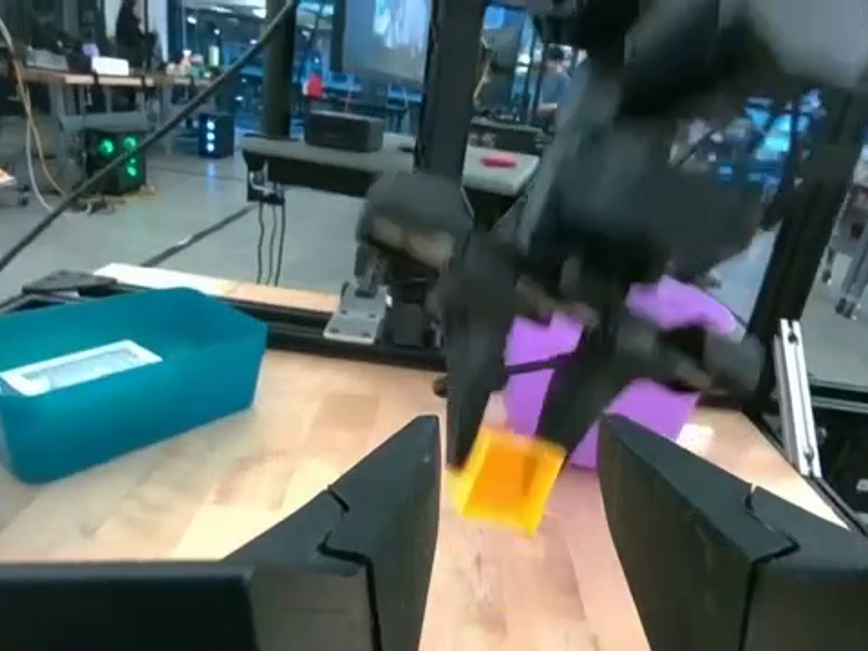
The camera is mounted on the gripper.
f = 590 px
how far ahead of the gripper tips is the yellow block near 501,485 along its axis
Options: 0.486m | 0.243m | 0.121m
0.121m
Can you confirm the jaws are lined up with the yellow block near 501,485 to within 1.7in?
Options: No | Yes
No
